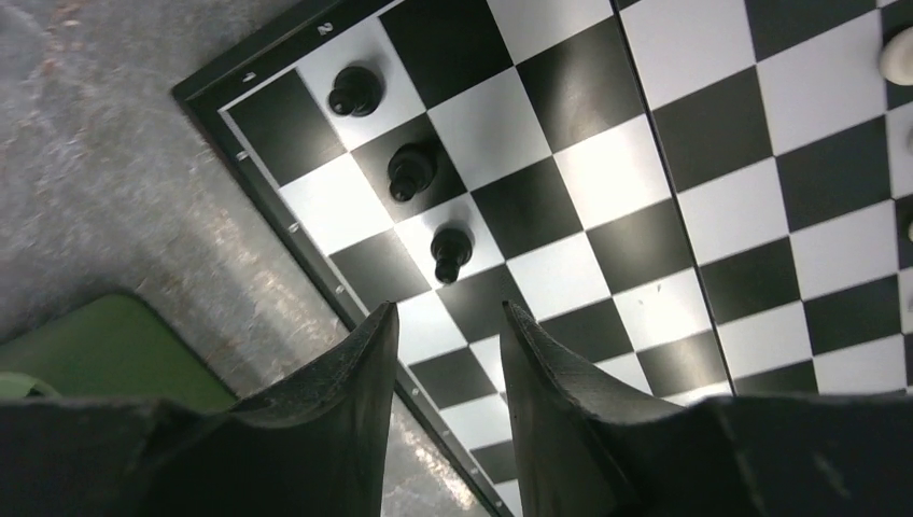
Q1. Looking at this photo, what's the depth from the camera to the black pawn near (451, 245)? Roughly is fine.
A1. Maybe 17 cm.

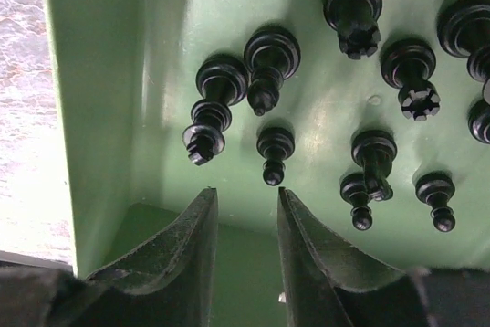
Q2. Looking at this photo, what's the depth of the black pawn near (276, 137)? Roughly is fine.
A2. Maybe 16 cm.

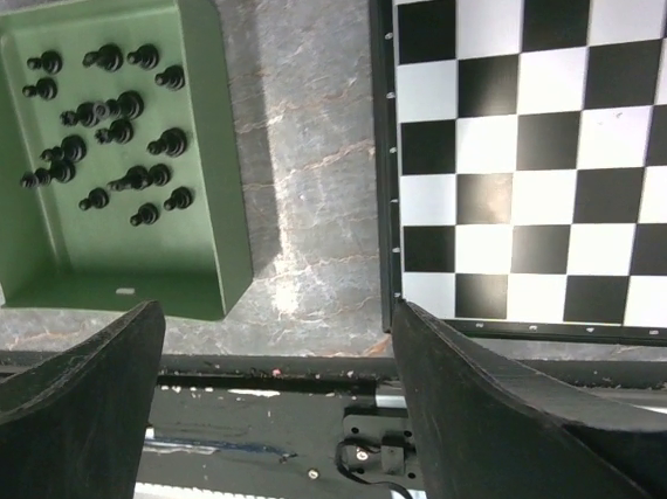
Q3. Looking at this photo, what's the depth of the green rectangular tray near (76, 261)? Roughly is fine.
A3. Maybe 42 cm.

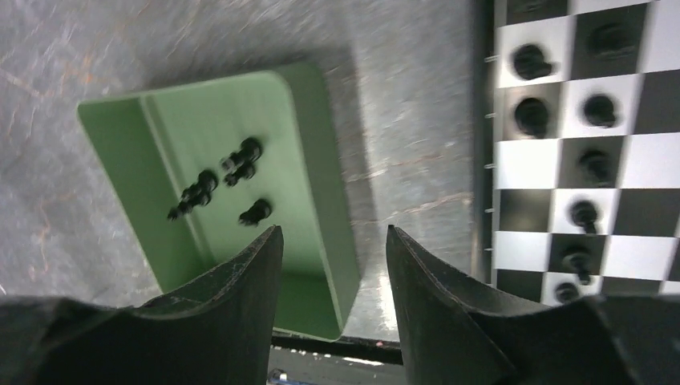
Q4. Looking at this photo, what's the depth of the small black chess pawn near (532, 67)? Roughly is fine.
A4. Maybe 18 cm.

